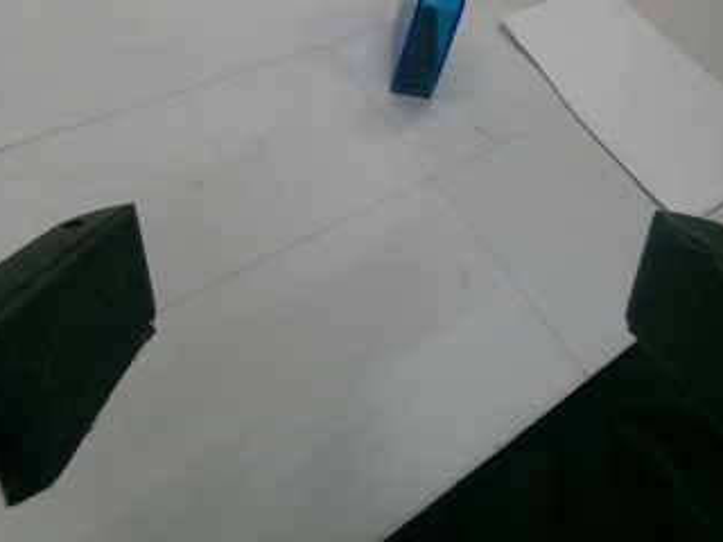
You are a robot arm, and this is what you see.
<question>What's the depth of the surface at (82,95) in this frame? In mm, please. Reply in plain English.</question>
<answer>The distance between the lens and the surface at (82,95) is 209 mm.</answer>
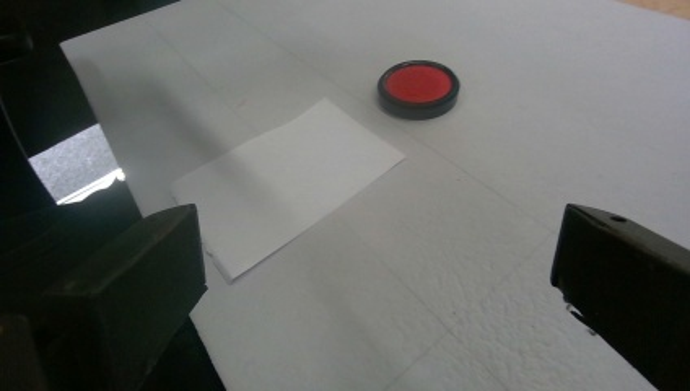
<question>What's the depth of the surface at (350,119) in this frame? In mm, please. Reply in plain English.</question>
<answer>The distance between the lens and the surface at (350,119) is 300 mm.</answer>
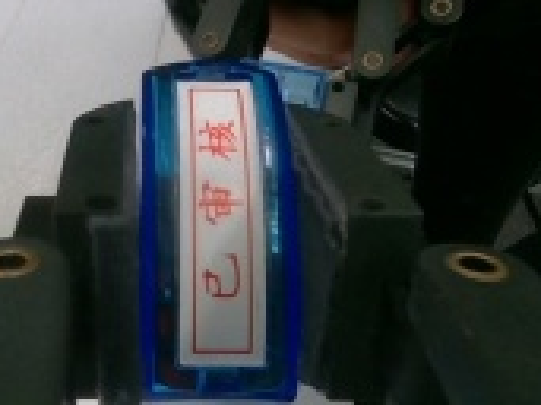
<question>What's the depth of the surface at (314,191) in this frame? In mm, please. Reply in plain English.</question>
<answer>The distance between the lens and the surface at (314,191) is 94 mm.</answer>
